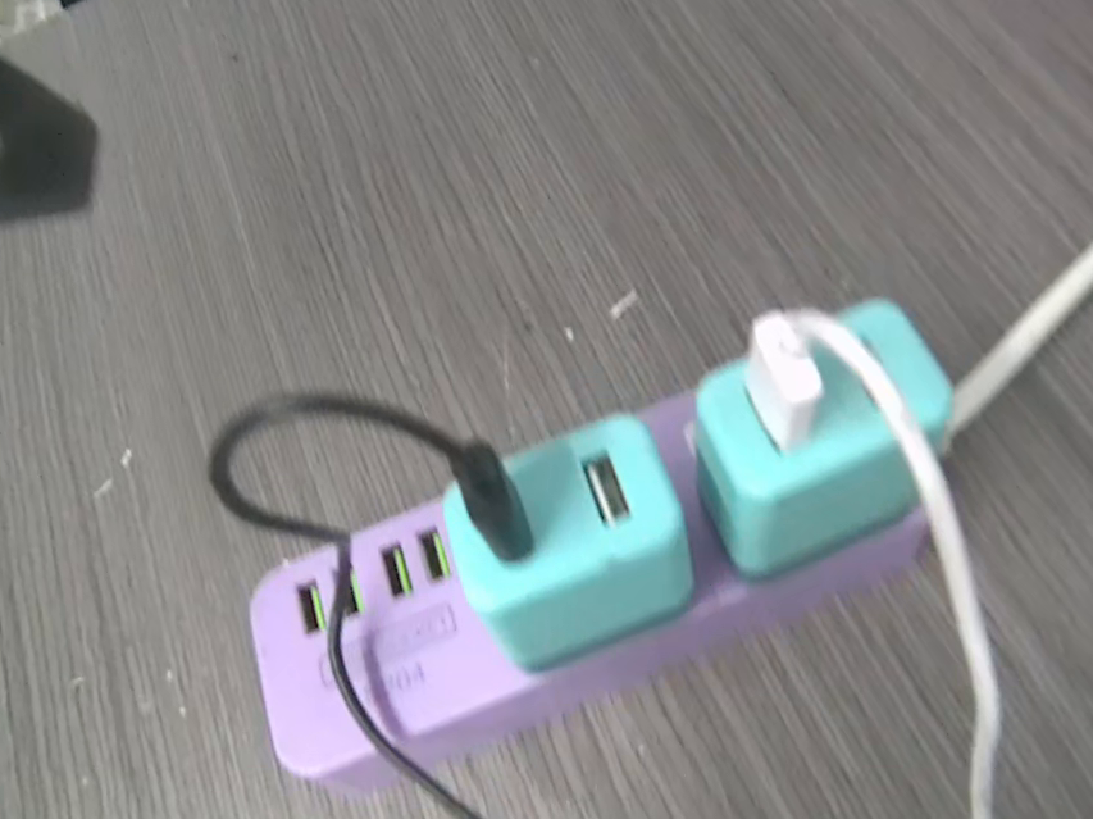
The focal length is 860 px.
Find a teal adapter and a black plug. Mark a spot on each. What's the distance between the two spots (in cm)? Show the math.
Teal adapter: at (604, 578), depth: about 14.9 cm
Black plug: at (492, 503), depth: about 13.8 cm
Gap in the image plane: about 2.2 cm
Depth gap = 14.9 - 13.8 = 1.1 cm
Distance = sqrt(gap in the image plane^2 + depth gap^2) = sqrt(2.2^2 + 1.1^2) = 2.5 cm
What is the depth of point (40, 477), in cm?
26.9
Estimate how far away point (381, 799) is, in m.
0.212
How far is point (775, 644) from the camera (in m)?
0.208
